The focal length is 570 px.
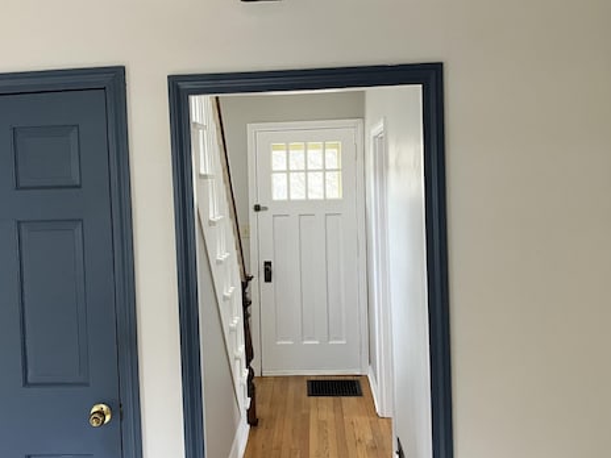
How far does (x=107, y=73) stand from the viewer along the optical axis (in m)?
1.77

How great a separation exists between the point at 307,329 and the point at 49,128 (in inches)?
125

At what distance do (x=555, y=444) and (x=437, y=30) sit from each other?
4.44 ft

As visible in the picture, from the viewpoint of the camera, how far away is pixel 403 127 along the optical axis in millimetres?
2565

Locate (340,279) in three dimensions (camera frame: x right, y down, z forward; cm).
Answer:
(27, 40, 459)

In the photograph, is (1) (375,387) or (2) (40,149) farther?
(1) (375,387)

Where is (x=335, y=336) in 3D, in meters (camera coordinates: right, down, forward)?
(0.23, 0.86, 4.66)

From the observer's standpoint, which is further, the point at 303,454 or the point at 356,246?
the point at 356,246

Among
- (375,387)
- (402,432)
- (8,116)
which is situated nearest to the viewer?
(8,116)

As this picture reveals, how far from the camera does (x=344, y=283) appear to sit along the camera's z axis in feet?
15.1

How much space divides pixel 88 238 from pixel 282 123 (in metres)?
2.85

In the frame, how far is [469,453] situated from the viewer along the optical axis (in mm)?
1883

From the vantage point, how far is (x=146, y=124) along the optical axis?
1.81 meters

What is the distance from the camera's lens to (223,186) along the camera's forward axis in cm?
316

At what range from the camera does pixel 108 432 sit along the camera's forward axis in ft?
6.11

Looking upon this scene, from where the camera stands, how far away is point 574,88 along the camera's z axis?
5.94 ft

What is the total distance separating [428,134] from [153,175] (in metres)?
0.89

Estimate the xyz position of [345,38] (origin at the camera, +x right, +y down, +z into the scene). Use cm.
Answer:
(13, -60, 179)

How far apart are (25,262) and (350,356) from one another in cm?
325

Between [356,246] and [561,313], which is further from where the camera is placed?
[356,246]

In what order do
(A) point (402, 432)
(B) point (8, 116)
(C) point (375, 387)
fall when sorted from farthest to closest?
(C) point (375, 387) > (A) point (402, 432) > (B) point (8, 116)

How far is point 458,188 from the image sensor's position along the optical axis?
182 cm

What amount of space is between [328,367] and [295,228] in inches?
45.8
